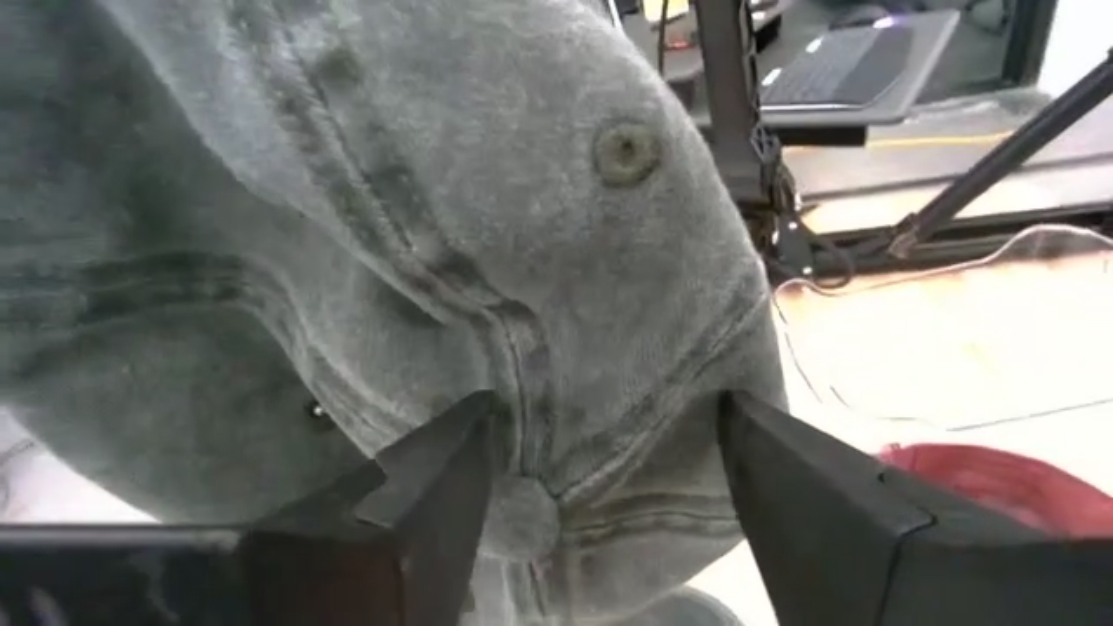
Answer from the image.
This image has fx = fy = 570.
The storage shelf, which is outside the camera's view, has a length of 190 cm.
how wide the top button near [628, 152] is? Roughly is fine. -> 1cm
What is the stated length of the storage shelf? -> 190 cm
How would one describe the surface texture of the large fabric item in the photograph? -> The fabric has a soft, faded, washed appearance with raised seams.
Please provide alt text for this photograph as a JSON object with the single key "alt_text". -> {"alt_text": "A faded grey fabric cap between two dark gripper fingers, with a laptop and a red object in the background."}
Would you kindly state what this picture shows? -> The picture shows a close view of a grey cap between the dark fingers of a gripper, with a pale surface, a red object, black framework and an open laptop beyond it.
